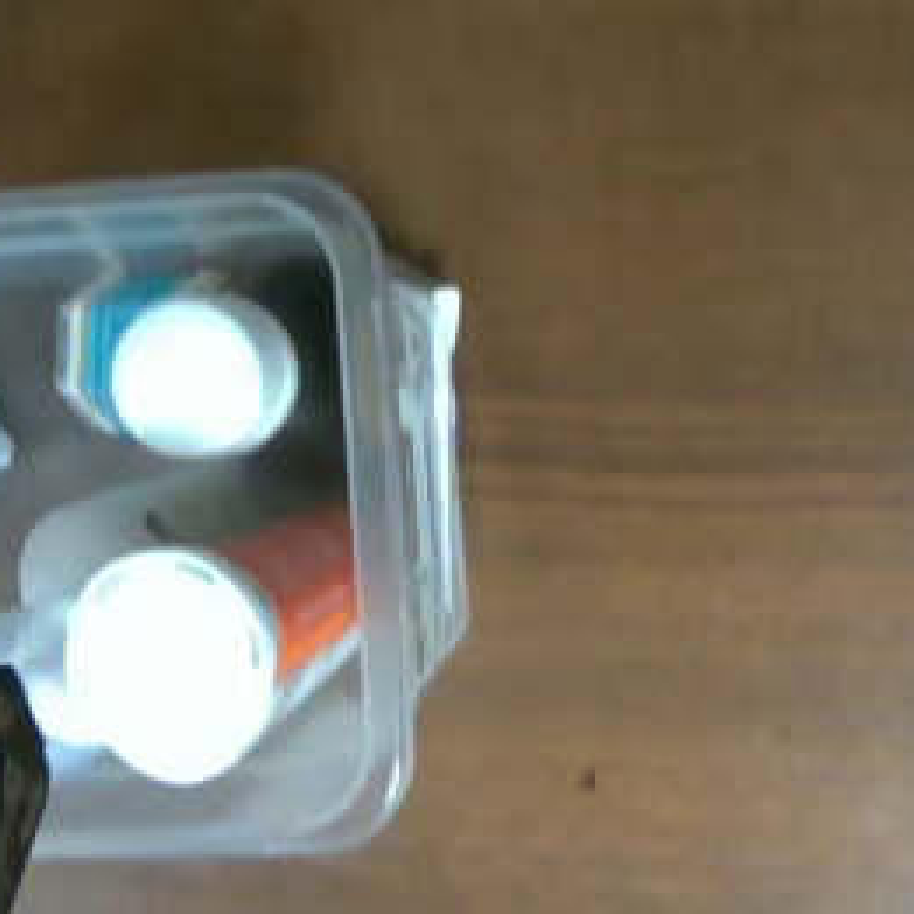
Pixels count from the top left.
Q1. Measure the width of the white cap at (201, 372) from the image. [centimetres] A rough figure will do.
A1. 3cm

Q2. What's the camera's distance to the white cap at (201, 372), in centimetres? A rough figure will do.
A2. 21cm

